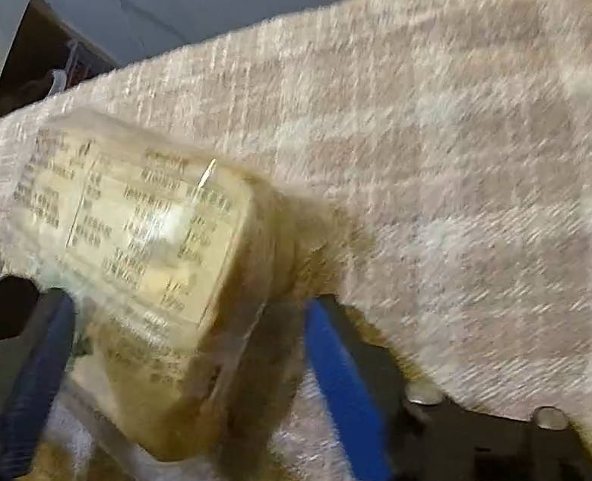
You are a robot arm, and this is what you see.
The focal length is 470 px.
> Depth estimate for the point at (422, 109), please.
13.6 centimeters
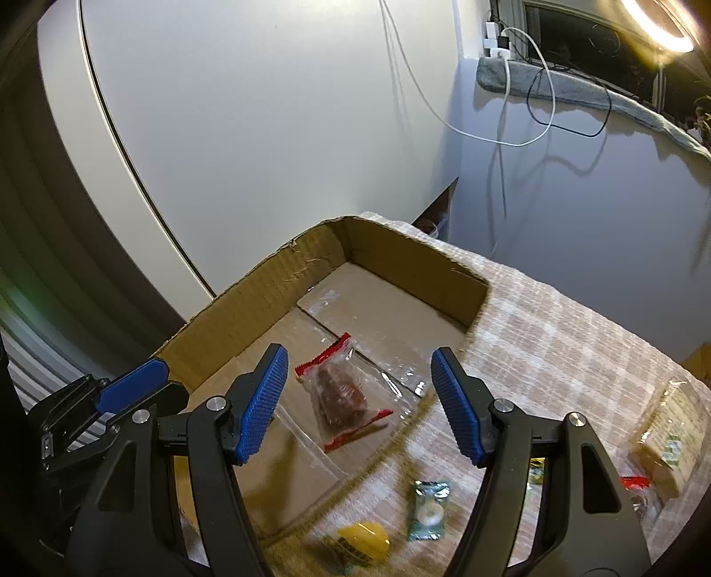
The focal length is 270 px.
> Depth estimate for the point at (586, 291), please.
55.6 centimeters
